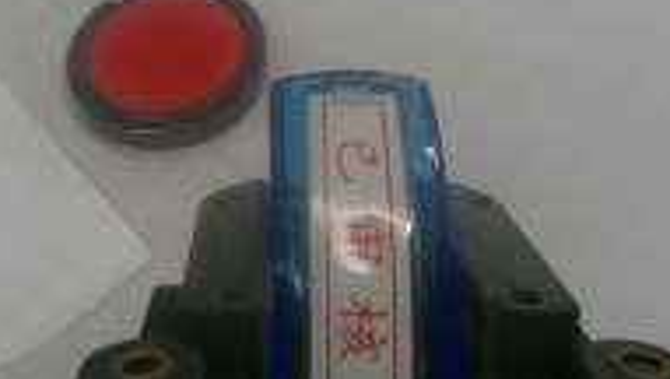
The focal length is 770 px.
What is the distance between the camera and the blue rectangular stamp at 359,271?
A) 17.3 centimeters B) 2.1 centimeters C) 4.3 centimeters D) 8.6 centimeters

D

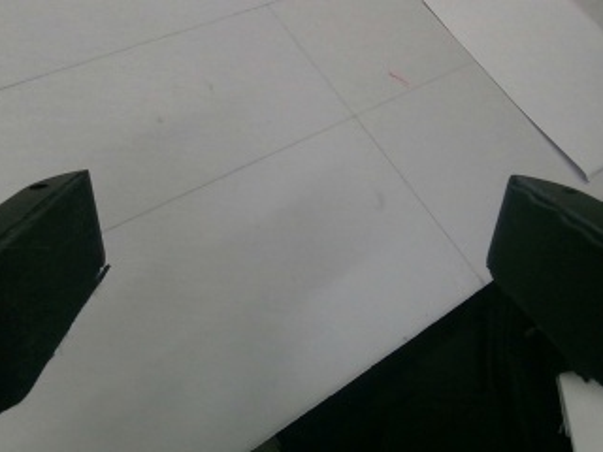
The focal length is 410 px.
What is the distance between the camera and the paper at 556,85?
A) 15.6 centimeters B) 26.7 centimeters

B

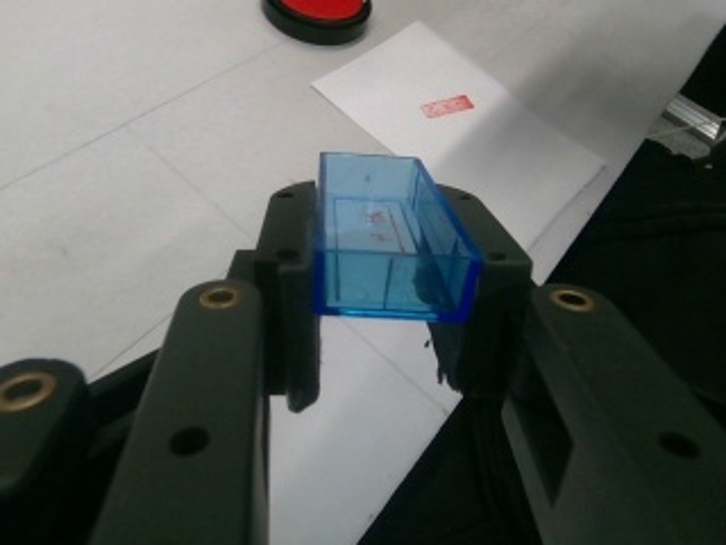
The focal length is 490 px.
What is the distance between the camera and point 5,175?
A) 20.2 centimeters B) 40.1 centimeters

A

